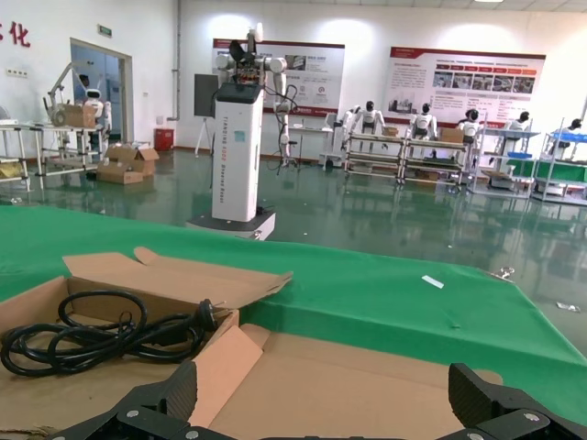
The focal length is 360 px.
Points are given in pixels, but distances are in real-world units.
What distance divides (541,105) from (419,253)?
14.896ft

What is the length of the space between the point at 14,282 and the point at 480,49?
22.435 ft

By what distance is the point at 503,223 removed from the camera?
13.512 feet

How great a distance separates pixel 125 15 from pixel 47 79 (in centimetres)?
175.6

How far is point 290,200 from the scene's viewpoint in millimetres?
4382

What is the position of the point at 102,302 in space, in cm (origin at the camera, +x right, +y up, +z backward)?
(-25.5, -10.6, -47.2)

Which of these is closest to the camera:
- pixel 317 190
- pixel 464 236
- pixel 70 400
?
pixel 70 400

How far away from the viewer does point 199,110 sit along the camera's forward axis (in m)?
6.702

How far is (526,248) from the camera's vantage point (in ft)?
10.920

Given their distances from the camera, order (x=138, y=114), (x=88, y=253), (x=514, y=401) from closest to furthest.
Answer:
(x=514, y=401), (x=88, y=253), (x=138, y=114)

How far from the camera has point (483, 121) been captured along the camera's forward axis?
19.573 ft

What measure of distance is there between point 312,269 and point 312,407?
0.351m

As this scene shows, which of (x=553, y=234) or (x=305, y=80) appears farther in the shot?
(x=305, y=80)

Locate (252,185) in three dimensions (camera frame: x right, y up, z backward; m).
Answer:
(-0.317, 0.271, -2.669)

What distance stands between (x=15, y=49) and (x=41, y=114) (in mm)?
796

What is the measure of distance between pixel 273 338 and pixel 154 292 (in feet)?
0.544

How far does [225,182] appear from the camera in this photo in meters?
2.625

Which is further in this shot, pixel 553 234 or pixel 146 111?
pixel 146 111

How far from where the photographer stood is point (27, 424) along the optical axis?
0.311 metres

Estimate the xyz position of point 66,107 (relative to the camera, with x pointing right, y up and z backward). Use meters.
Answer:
(-3.005, 1.504, -4.666)

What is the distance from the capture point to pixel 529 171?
17.477ft

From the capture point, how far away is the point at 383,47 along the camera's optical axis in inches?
237.23

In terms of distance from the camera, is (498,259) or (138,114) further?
(138,114)
